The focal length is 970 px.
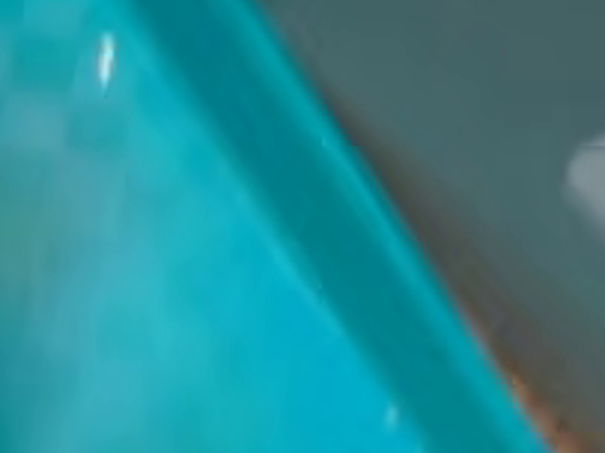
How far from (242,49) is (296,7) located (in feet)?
0.05

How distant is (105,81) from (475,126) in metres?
0.07

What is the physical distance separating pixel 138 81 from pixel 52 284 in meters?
0.04

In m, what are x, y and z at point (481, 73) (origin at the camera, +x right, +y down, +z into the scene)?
(0.029, -0.025, 0.171)

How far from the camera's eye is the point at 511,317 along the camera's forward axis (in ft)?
0.67

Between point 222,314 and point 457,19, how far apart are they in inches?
2.74

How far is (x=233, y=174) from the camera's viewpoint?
19.8 cm

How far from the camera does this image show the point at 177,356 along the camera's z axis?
0.19 meters

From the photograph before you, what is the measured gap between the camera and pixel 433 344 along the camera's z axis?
0.20 m

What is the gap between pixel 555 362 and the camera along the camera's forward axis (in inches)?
8.05

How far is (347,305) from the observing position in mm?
201

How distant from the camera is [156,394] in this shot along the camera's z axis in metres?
0.18

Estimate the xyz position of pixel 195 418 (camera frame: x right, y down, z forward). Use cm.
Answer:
(-2.1, 3.8, 18.6)

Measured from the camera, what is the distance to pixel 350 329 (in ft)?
0.66

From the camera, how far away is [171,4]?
19.8 centimetres

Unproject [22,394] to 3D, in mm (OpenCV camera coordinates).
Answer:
(-53, 32, 176)
